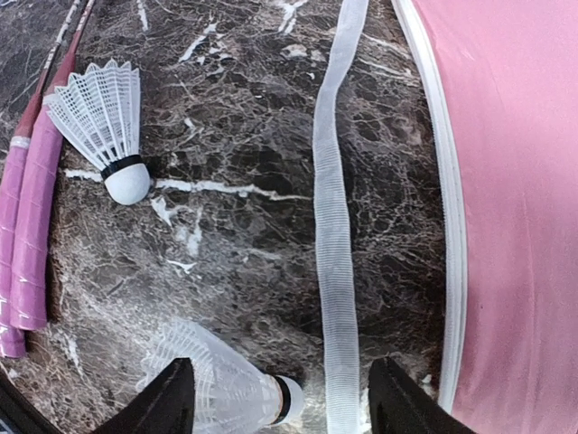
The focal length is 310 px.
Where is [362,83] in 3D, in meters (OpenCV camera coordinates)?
(0.050, -0.082, 0.174)

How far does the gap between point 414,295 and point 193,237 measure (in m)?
0.127

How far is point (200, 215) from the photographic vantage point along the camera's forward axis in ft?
0.565

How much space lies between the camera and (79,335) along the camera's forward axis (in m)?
0.170

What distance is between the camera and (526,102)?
153 millimetres

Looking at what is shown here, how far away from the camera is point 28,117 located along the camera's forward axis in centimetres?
18.1

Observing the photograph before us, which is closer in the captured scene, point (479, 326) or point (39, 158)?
point (479, 326)

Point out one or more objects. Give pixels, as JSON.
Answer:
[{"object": "shuttlecock", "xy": [226, 394]}]

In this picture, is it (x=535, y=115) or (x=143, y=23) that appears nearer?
(x=535, y=115)

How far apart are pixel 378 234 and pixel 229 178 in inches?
3.48

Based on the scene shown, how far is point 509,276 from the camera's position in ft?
0.454

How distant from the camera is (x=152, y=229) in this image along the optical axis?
0.174m

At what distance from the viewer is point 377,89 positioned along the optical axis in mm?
173

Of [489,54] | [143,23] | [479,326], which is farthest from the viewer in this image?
[143,23]

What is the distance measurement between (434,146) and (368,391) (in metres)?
0.144

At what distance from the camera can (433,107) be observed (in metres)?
0.148

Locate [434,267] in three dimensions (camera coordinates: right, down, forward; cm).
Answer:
(8.5, 2.7, 15.6)

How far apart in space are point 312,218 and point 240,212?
0.129 ft
